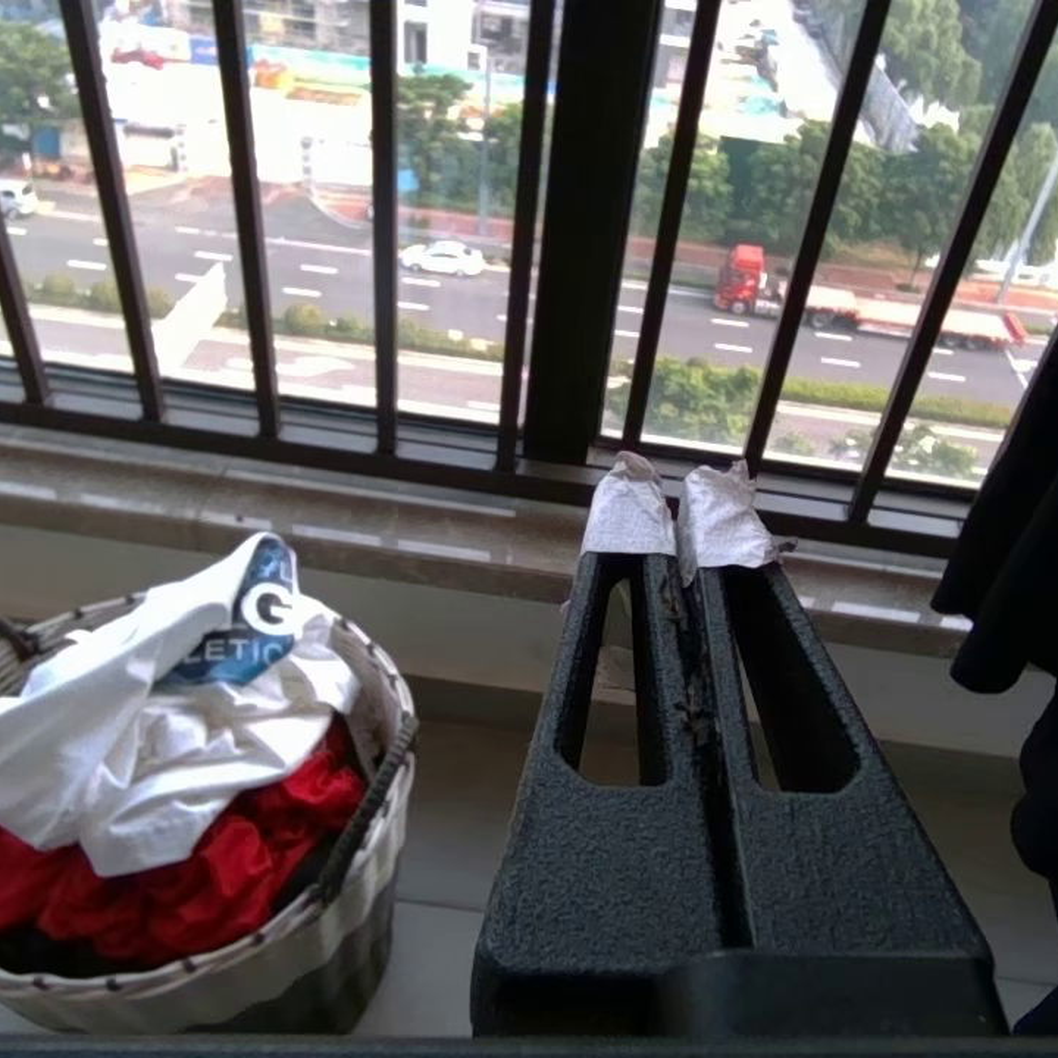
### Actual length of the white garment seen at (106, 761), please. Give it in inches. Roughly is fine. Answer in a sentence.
It comes to about 11 inches.

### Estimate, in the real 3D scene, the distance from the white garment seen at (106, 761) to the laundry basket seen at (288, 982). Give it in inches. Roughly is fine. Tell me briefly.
Roughly 8 inches in a straight line.

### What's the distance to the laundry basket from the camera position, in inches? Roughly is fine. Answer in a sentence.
Its depth is about 27 inches.

